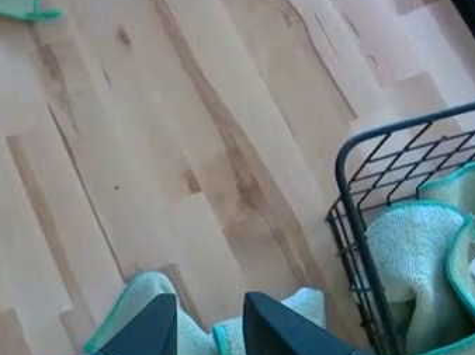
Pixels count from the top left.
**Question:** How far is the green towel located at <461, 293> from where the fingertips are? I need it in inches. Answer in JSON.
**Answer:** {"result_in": 9.6}

